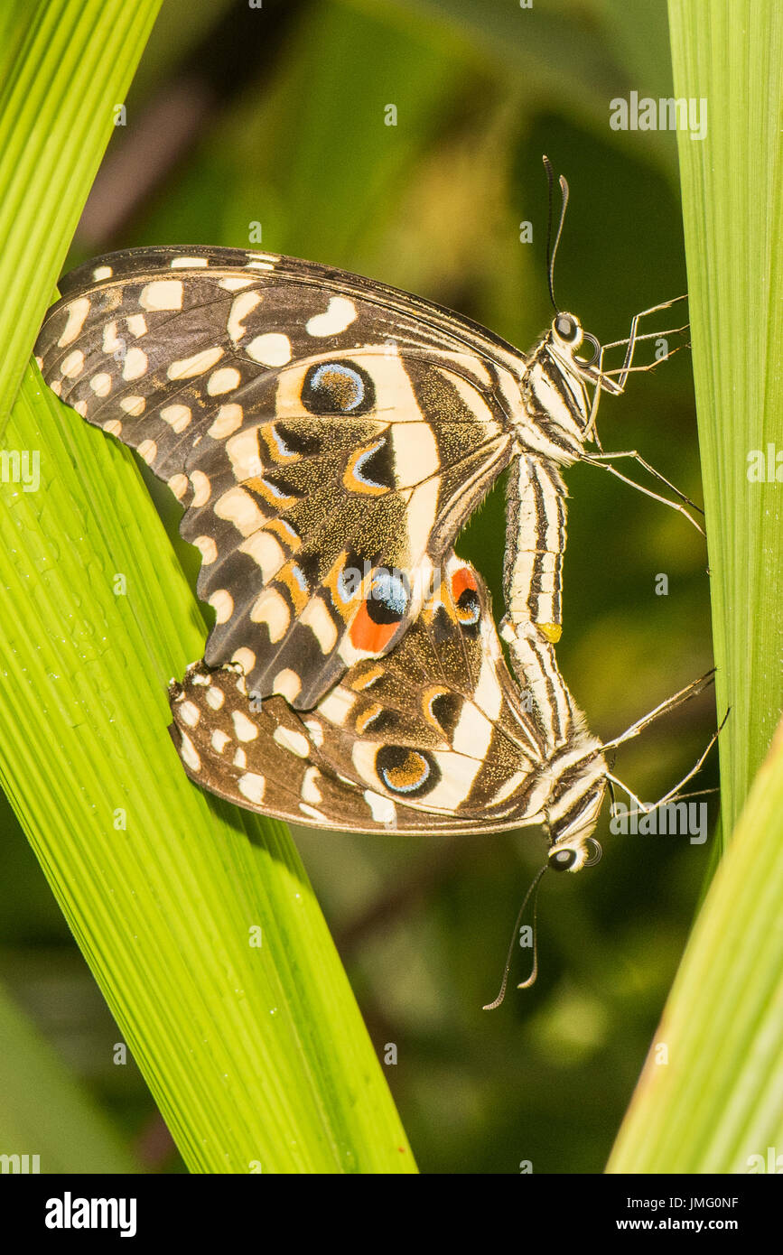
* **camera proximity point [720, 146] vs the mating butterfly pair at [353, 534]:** point [720, 146]
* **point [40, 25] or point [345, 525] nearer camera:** point [40, 25]
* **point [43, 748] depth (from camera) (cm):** 8.7
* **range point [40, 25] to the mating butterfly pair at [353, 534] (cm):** 5.1
